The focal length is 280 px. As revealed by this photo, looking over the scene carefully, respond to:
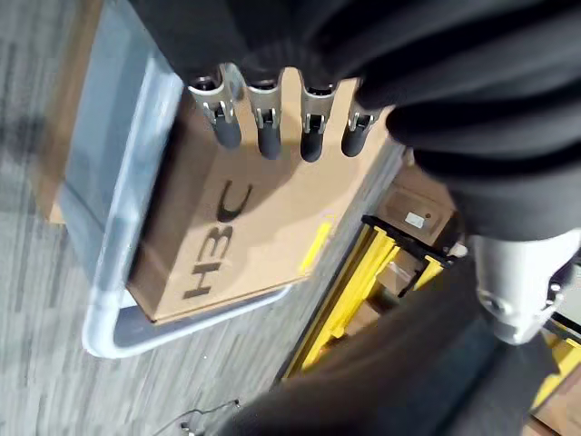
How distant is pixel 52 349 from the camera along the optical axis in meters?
0.847

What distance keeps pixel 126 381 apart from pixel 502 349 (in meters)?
1.355

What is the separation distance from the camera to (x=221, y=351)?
1.527m

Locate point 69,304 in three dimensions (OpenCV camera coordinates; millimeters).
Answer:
(-647, 202, 814)

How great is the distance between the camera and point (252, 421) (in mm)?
144

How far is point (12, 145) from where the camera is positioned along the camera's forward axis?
55.3 centimetres

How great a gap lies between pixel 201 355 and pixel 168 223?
4.348ft

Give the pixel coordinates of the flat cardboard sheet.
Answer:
(244, 228)

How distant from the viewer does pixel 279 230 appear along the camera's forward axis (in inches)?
15.33

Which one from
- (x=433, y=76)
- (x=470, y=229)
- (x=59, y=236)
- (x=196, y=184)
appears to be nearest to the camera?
(x=433, y=76)

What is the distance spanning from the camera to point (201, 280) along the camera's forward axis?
0.335 metres

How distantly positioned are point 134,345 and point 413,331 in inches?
14.04

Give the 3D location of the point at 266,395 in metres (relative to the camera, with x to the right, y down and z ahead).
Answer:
(-0.016, 0.088, 0.155)

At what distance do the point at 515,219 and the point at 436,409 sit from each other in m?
0.106

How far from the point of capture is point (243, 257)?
365 mm

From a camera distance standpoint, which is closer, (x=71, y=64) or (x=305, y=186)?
(x=305, y=186)

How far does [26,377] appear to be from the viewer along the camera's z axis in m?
0.832

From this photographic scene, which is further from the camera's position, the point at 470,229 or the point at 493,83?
the point at 470,229

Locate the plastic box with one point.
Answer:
[109,272]
